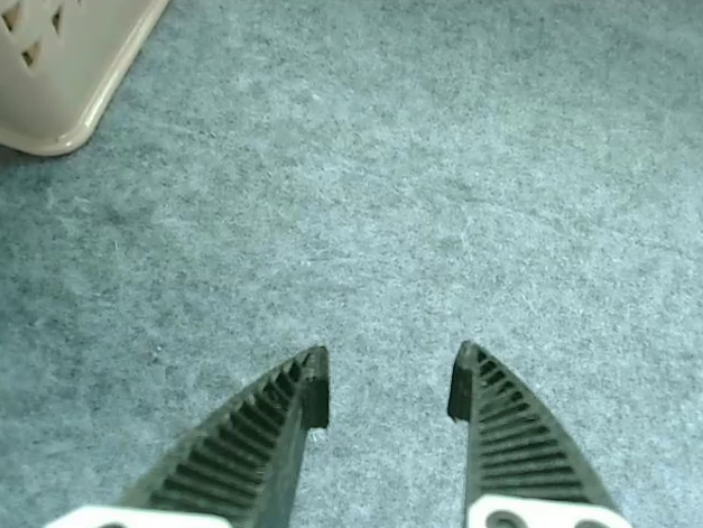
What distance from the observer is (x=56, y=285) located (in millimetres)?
195

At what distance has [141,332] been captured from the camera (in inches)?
7.68

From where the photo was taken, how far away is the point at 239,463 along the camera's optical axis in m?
0.089

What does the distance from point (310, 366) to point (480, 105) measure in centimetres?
19.6

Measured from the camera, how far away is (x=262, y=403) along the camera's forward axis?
0.107 metres

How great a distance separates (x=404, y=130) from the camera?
25.2 cm

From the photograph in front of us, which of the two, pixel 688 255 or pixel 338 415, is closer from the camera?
pixel 338 415

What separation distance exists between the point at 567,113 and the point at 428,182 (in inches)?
3.90

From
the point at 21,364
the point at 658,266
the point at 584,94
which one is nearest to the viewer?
the point at 21,364

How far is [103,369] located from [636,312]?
23.6cm

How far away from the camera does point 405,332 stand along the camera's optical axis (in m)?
0.216

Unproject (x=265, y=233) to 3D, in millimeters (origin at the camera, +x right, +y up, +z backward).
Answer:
(-37, 13, -219)

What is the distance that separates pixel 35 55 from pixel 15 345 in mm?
102

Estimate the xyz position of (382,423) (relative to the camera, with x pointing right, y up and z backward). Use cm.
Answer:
(1.3, -6.4, -20.1)

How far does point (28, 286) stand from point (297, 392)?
13.8 centimetres

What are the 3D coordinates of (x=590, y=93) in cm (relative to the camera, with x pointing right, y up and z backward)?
(13.7, 9.8, -28.7)

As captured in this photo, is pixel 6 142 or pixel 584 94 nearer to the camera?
pixel 6 142

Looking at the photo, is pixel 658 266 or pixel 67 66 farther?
pixel 658 266

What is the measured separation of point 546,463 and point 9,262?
0.649 feet

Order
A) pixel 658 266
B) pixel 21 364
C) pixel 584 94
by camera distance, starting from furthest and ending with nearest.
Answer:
pixel 584 94 → pixel 658 266 → pixel 21 364

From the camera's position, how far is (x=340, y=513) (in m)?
0.187

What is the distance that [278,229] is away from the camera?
22.0 cm

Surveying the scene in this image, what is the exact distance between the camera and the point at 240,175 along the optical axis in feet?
0.740
